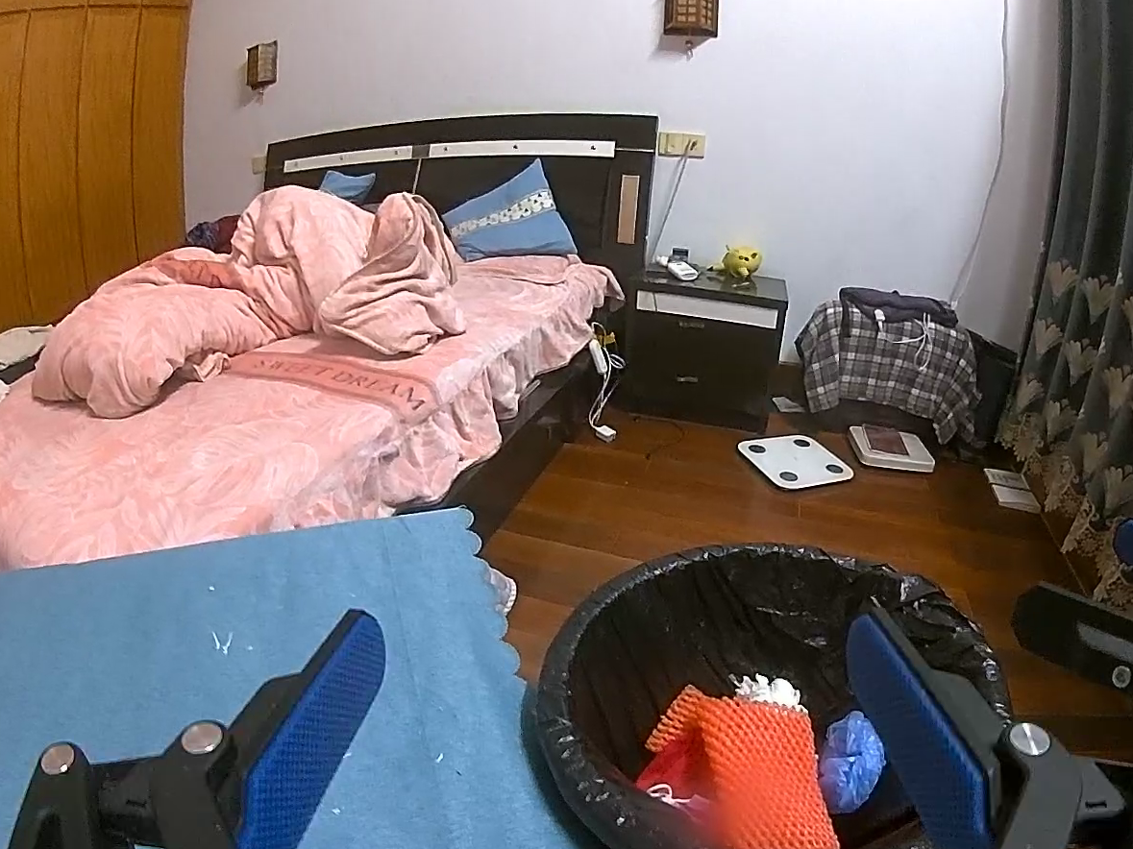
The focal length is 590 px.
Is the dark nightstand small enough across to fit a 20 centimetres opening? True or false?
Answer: False
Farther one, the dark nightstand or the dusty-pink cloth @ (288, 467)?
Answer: The dark nightstand is farther.
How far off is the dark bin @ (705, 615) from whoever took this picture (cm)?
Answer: That's 51 centimetres.
